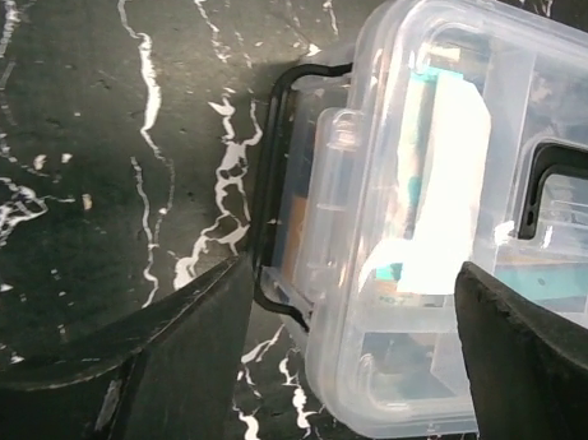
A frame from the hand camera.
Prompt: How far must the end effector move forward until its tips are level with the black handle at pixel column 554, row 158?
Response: 2.4 inches.

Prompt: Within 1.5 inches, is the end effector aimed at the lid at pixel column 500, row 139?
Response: No.

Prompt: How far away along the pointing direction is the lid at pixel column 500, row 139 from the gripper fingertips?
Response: 2.4 inches.

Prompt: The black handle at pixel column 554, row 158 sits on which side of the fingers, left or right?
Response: Right.

